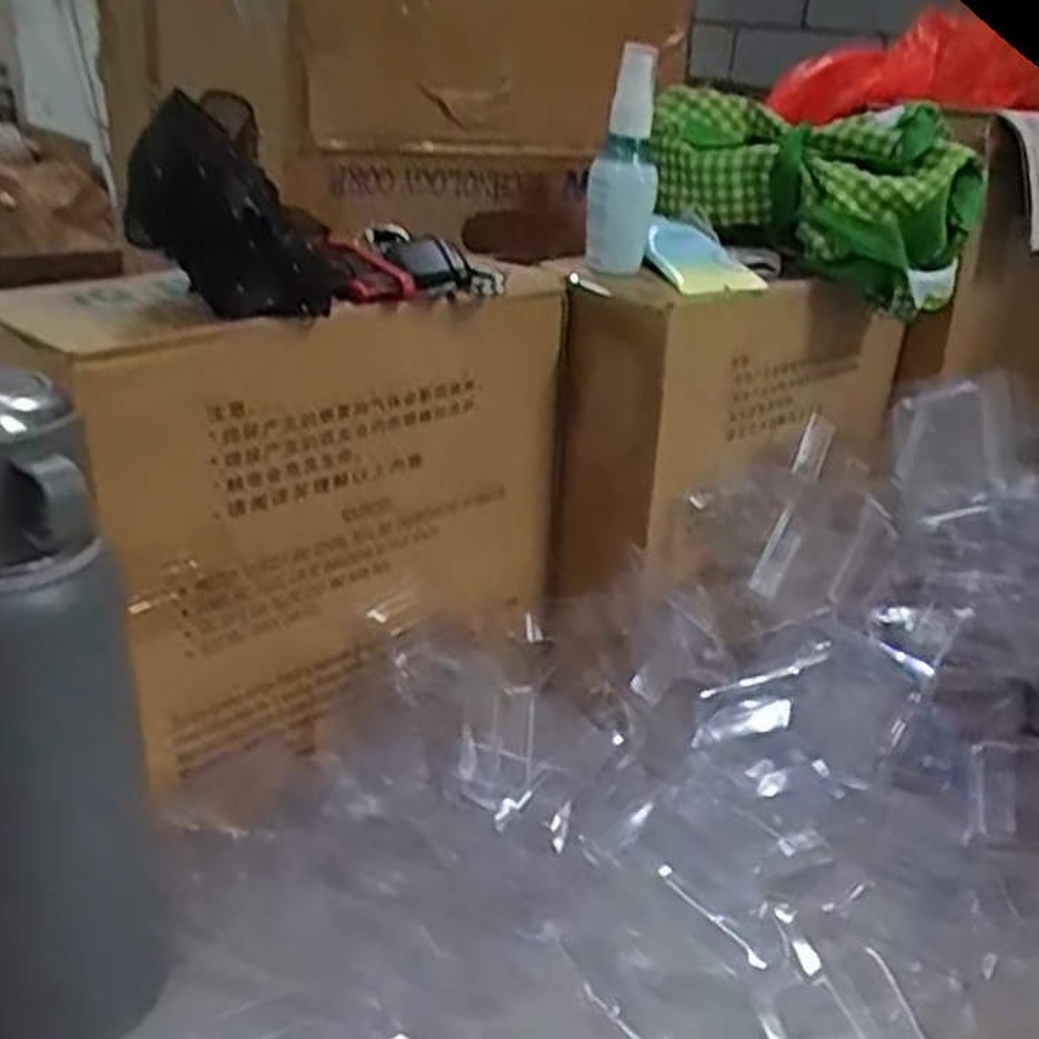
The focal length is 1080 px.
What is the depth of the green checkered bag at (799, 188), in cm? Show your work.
Endpoints: (657, 192), (979, 218)
Actual size ≈ 20.4 cm
Size in the image = √((979 - 657)² + (218 - 192)²) = 323 px
Distance from the camera = focal length × actual size / size in the image = 1080 × 20.4 / 323 = 68.2 cm
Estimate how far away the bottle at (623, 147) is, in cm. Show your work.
Endpoints: (628, 41), (619, 275)
Actual size ≈ 13.3 cm
Size in the image = √((628 - 619)² + (275 - 41)²) = 234 px
Distance from the camera = focal length × actual size / size in the image = 1080 × 13.3 / 234 = 61.4 cm
